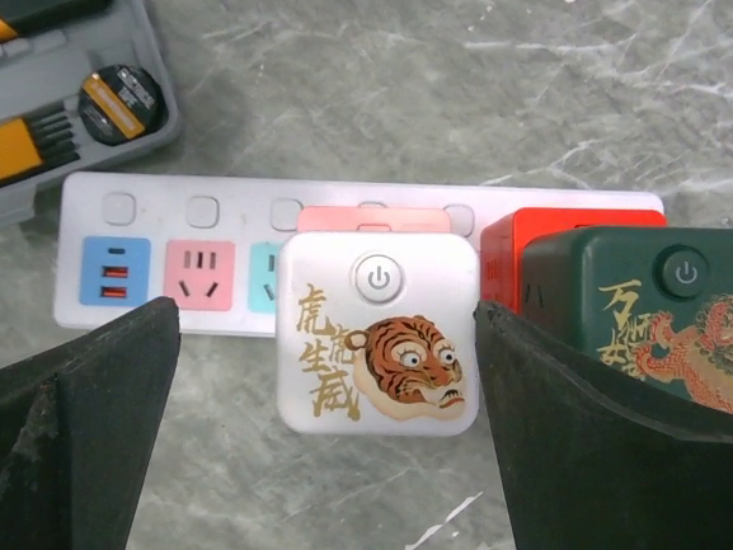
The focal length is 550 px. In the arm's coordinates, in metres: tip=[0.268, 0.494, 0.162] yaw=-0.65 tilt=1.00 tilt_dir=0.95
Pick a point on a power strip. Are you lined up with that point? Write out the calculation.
Power strip: pixel (175, 235)
Spot straight below the gripper: (324, 311)
Offset right in the picture ≈ -0.083 m
Offset up in the picture ≈ 0.038 m
Picture right, in the arm's axes = (cos(yaw), sin(yaw)) = (cos(-0.65), sin(-0.65)) = (0.796, -0.605)
Picture up, in the arm's axes = (-sin(yaw), cos(yaw)) = (0.605, 0.796)
Move = offset right * picture right + offset up * picture up = -0.083 * (0.796, -0.605) + 0.038 * (0.605, 0.796) = (-0.043, 0.080) m
New position = tip + move = (0.268, 0.494) + (-0.043, 0.080) = (0.225, 0.574) m
Length of the move = sqrt((-0.043)^2 + 0.080^2) = 0.091 m
Lined up (within 0.02 m)? 0.091 >= 0.02, so no
